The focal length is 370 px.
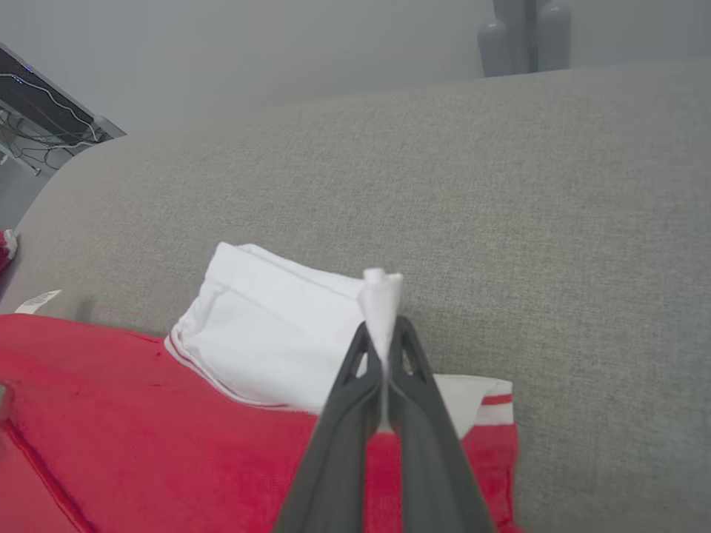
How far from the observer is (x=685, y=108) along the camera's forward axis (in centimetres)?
18.6

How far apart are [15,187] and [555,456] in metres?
2.184

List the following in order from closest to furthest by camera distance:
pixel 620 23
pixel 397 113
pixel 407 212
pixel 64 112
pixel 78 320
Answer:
pixel 407 212 → pixel 397 113 → pixel 78 320 → pixel 620 23 → pixel 64 112

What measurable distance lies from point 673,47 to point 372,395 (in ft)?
1.927

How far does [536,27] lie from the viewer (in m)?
0.464

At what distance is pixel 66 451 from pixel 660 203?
386 millimetres

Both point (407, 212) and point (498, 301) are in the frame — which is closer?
point (498, 301)

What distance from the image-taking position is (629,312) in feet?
0.477

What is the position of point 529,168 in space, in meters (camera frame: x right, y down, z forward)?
(0.098, -0.055, 0.204)

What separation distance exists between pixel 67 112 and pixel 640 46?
1.652 meters

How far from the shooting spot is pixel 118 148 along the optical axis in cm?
50.5

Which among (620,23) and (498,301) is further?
(620,23)

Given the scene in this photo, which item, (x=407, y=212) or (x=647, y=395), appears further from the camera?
(x=407, y=212)

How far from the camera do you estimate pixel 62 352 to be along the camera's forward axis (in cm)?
25.5

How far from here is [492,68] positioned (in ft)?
1.679

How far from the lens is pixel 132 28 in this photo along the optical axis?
2.159 feet

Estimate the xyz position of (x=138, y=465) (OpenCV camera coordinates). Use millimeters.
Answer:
(-130, 119, 214)

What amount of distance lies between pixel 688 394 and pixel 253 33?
68.6 centimetres

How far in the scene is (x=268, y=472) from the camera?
179mm

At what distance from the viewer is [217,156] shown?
0.358 m

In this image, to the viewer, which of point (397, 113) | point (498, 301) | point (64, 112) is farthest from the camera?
point (64, 112)

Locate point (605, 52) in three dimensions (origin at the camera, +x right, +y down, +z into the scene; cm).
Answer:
(31.7, -27.3, 45.6)

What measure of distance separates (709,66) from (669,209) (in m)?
0.110
